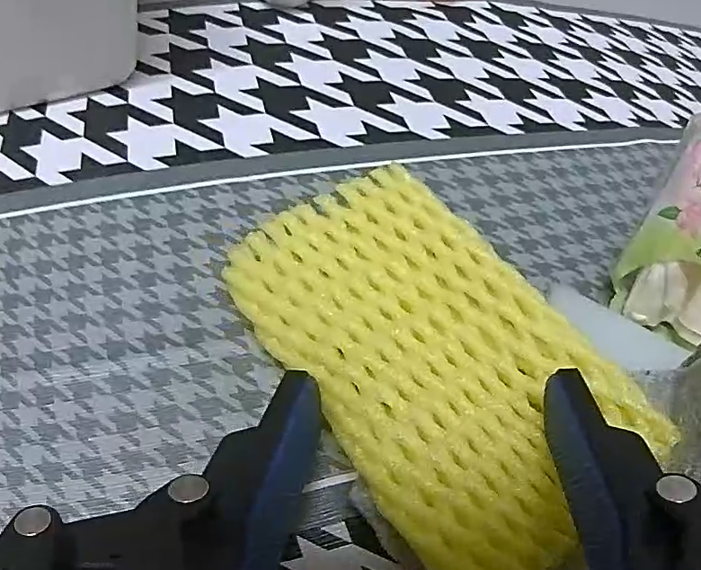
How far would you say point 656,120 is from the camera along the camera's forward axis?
0.244 metres

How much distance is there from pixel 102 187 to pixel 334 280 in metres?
0.091

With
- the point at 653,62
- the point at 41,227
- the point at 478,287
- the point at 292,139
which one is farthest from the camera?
the point at 653,62

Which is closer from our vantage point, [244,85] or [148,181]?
[148,181]

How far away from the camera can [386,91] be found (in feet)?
0.725

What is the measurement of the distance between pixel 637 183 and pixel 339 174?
0.128 meters

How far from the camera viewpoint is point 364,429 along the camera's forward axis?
0.121 metres

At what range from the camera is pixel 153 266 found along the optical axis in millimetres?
158

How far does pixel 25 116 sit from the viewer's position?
186 mm

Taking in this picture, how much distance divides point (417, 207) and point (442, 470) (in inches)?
2.86

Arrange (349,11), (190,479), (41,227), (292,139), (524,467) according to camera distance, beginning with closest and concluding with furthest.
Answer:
1. (190,479)
2. (524,467)
3. (41,227)
4. (292,139)
5. (349,11)

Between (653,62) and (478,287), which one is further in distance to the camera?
(653,62)

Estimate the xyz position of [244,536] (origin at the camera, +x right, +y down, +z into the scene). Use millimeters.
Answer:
(-16, 37, 75)

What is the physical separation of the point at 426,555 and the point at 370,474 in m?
0.022

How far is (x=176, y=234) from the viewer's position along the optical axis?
165 mm

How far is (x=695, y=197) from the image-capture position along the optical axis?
13.4 cm

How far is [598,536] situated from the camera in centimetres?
7.6

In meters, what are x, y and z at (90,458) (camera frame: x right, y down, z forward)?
(-0.066, 0.044, 0.124)

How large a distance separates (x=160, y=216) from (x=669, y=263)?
0.519 feet

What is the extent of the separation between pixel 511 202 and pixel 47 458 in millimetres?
171

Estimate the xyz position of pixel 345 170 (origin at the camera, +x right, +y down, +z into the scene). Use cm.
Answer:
(-0.2, -4.0, 19.0)

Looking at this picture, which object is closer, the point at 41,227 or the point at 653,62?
the point at 41,227

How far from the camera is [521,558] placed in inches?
4.02
